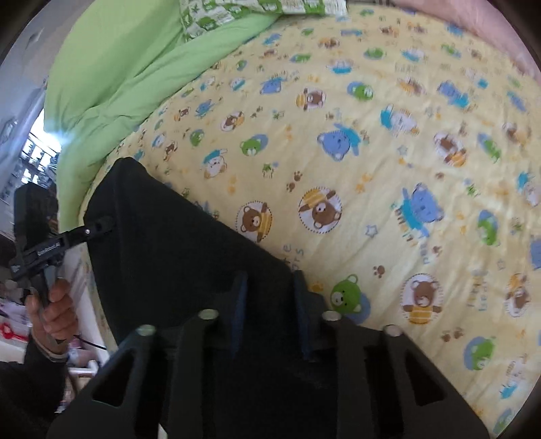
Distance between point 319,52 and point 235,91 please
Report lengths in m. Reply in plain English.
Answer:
Estimated: 0.115 m.
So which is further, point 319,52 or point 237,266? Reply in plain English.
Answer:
Point 319,52.
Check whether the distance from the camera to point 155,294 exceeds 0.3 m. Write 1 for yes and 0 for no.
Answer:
0
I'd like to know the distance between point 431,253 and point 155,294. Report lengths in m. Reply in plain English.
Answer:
0.190 m
